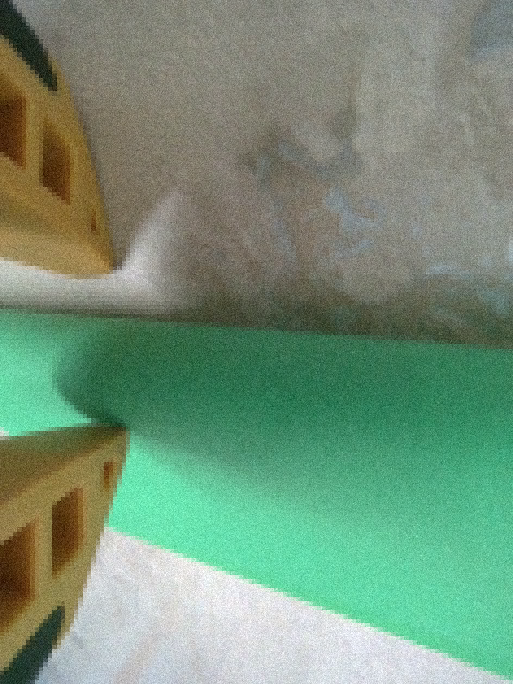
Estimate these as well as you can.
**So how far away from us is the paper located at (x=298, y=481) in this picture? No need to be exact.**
9 centimeters

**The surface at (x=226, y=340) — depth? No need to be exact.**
8 centimeters

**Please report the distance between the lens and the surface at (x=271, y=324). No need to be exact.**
8 centimeters

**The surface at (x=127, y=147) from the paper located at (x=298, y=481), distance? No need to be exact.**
7 centimeters

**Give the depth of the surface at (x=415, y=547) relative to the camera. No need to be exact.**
8 centimeters

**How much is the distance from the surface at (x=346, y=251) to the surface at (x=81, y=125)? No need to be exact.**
5 centimeters

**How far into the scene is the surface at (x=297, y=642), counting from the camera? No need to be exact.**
13 centimeters

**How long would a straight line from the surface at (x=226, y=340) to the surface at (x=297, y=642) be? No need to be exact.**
11 centimeters

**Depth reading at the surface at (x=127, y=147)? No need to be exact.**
7 centimeters

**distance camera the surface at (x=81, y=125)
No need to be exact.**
8 centimeters

